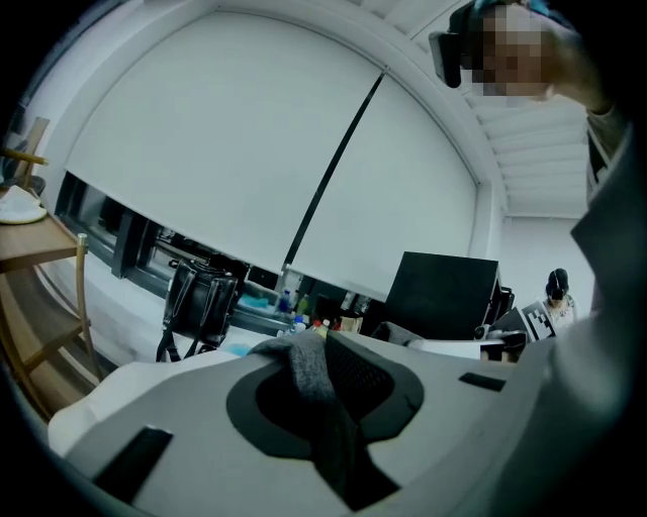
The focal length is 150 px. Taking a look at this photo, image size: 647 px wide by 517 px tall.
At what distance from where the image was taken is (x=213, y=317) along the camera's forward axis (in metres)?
0.48

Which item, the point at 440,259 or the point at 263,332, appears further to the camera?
the point at 263,332

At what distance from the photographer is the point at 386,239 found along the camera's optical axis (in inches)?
32.99

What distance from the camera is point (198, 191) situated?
48.9 centimetres

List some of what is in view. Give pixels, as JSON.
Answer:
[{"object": "grey strap", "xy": [308, 379]}]

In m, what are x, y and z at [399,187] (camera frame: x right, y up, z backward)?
(0.473, 0.443, -0.840)

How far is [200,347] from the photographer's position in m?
0.43

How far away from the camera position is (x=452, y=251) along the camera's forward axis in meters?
1.16

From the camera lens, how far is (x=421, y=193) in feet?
3.02

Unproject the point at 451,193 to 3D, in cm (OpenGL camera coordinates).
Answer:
(116.3, 59.4, -108.8)

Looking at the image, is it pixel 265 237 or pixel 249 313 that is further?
pixel 249 313

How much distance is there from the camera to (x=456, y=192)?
112.6cm

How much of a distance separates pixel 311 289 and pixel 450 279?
93.6cm

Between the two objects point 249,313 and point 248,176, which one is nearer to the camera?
point 248,176

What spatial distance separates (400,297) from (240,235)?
2.203 feet

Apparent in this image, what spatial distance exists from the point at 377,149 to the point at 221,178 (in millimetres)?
831

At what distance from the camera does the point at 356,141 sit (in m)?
0.70

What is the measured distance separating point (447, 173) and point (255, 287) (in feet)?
6.36
